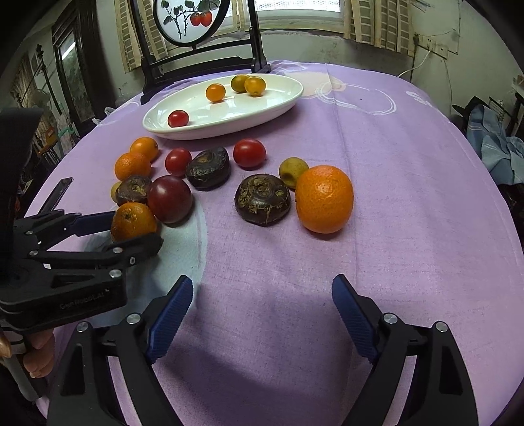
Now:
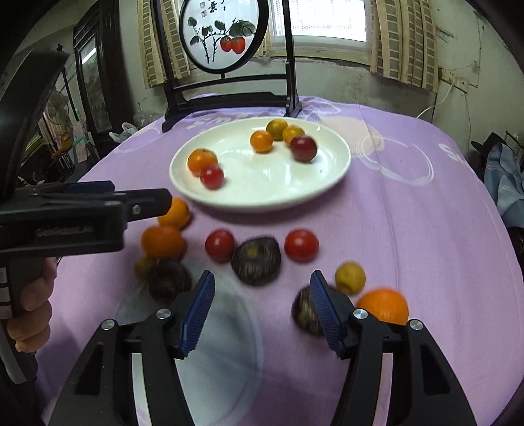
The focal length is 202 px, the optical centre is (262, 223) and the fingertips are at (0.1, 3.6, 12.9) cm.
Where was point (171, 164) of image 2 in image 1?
[145, 117]
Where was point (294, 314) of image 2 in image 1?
[235, 201]
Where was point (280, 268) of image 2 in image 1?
[230, 174]
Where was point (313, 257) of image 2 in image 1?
[261, 163]
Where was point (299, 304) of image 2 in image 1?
[239, 191]
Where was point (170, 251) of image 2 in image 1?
[140, 171]
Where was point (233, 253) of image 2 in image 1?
[187, 164]
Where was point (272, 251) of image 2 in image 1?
[220, 155]
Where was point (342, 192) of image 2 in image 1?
[296, 120]
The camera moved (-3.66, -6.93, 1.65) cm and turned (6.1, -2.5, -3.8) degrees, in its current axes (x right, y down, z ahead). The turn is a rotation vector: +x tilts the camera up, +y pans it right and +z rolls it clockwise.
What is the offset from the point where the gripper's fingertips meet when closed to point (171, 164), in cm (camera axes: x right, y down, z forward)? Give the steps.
In image 1: (145, 117)
Lens distortion: too large to triangulate
Depth ~ 25.5 cm
Right of the camera ~ -12.8 cm
Down from the camera ~ -8.2 cm
Offset = (right, down, depth) - fingertips = (-12.8, -8.2, 25.5) - (0.1, 3.6, 12.9) = (-12.9, -11.8, 12.6) cm
If I closed now, would that point be between the fingertips? no
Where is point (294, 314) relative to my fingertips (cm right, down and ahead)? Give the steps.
In image 1: (235, 201)
Lens distortion: too large to triangulate
Depth ~ 13.8 cm
Right of the camera ~ 2.3 cm
Down from the camera ~ 6.8 cm
Offset = (right, down, depth) - fingertips = (2.3, 6.8, 13.8) - (0.1, 3.6, 12.9) = (2.2, 3.2, 0.9) cm
If I closed now, would that point be between the fingertips? no
